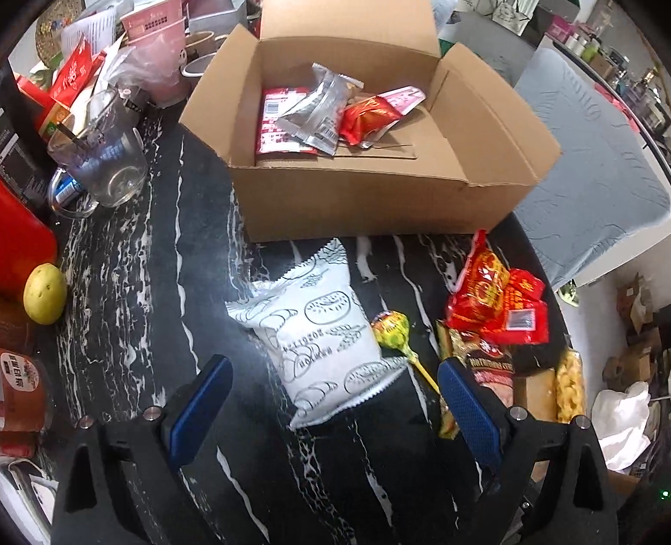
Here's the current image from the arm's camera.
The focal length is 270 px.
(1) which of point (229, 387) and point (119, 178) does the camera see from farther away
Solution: point (119, 178)
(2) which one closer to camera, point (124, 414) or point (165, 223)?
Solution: point (124, 414)
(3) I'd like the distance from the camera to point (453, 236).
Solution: 9.1 in
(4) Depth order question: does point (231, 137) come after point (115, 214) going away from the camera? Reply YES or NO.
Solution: NO
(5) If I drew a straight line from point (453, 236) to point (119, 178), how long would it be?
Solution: 14.2 in
